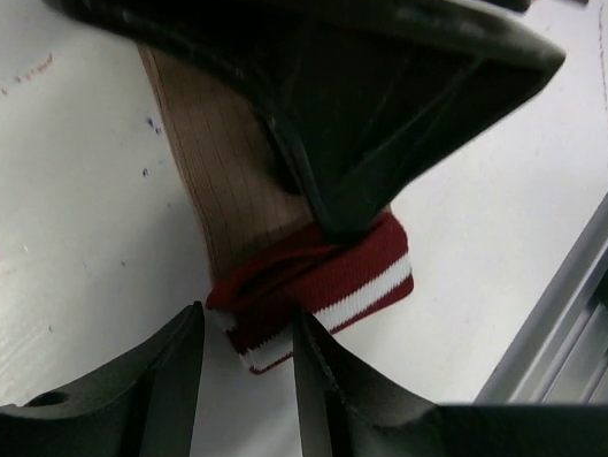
### What's the distance to the tan sock from the camera position? Round it. Reply in plain English.
Seen from the camera, the tan sock lies at a depth of 16cm.

### Are you pointing at the tan sock closely enough that the miss is under 2cm? Yes or no?
No.

